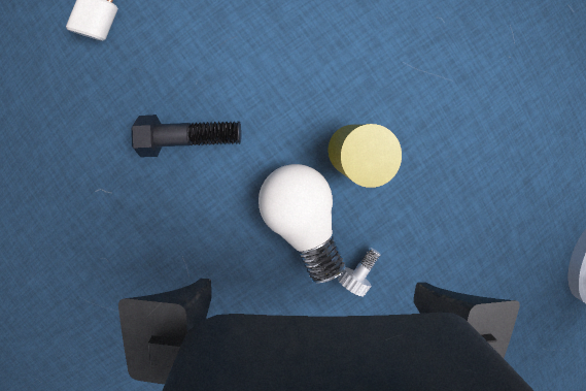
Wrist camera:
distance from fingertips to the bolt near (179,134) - 13 centimeters
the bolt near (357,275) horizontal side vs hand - Right
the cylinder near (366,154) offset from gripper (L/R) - Right: 3 centimeters
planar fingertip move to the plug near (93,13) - Left: 15 centimeters; up: 16 centimeters
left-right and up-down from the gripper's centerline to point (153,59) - Left: 11 centimeters; up: 13 centimeters
